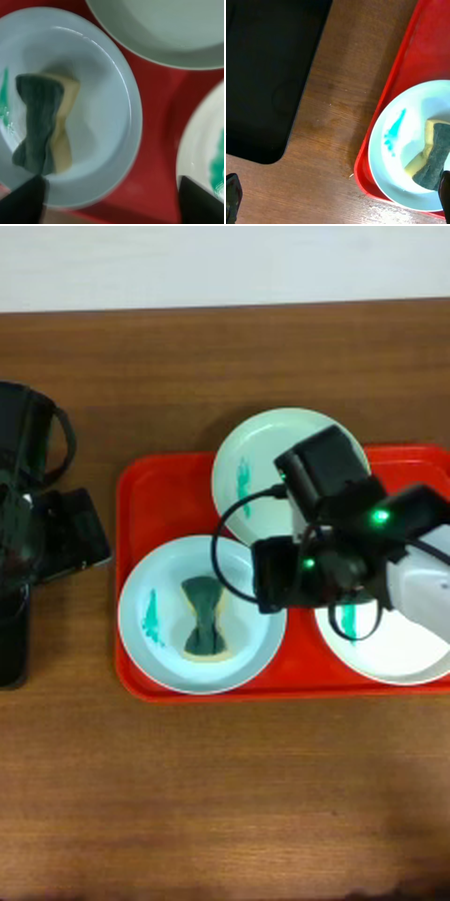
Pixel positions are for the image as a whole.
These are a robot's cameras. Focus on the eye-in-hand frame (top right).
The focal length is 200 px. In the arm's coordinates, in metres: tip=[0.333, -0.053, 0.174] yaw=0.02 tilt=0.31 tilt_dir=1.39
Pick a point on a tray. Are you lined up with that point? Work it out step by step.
Tray: at (403, 81)
Spot straight below the gripper: (331, 117)
Error right in the image: about 0.097 m
Error up in the image: about 0.049 m
Image right, in the arm's axes = (cos(yaw), sin(yaw)) = (cos(0.02), sin(0.02)) = (1.000, 0.020)
Image up, in the arm's axes = (-sin(yaw), cos(yaw)) = (-0.020, 1.000)
Move = error right * image right + error up * image up = 0.097 * (1.000, 0.020) + 0.049 * (-0.020, 1.000) = (0.096, 0.051) m
Goal = tip + move = (0.333, -0.053) + (0.096, 0.051) = (0.429, -0.002) m
Distance to move = sqrt(0.096^2 + 0.051^2) = 0.109 m
Lined up (within 0.02 m)? 0.109 >= 0.02, so no
